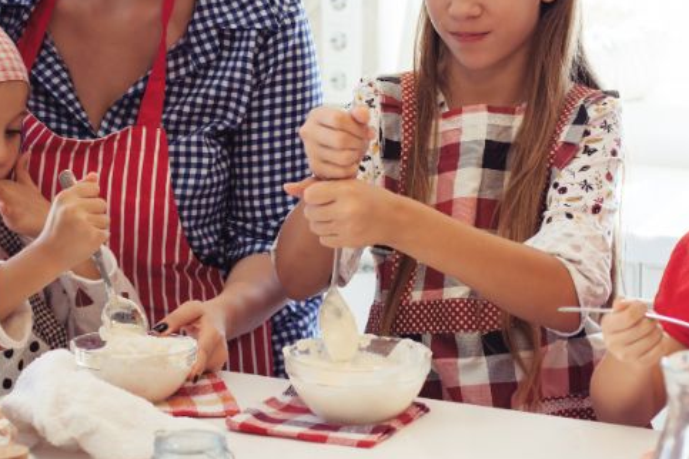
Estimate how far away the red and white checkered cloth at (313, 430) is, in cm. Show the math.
Edges: (227, 424), (429, 409)
Physical span ≈ 20.1 cm
Apparent span = √((429 - 227)² + (424 - 409)²) = 203 px
Focal length ≈ 1600 px
Depth = focal length · physical span / apparent span = 1600 · 20.1 / 203 = 158.4 cm
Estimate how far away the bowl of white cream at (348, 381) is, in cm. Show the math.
Edges: (287, 377), (431, 367)
Physical span ≈ 14.2 cm
Apparent span = √((431 - 287)² + (377 - 367)²) = 144 px
Depth = focal length · physical span / apparent span = 1600 · 14.2 / 144 = 157.8 cm
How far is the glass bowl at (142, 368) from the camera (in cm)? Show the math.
Edges: (71, 348), (198, 355)
Physical span ≈ 13.1 cm
Apparent span = √((198 - 71)² + (355 - 348)²) = 127 px
Depth = focal length · physical span / apparent span = 1600 · 13.1 / 127 = 165.0 cm
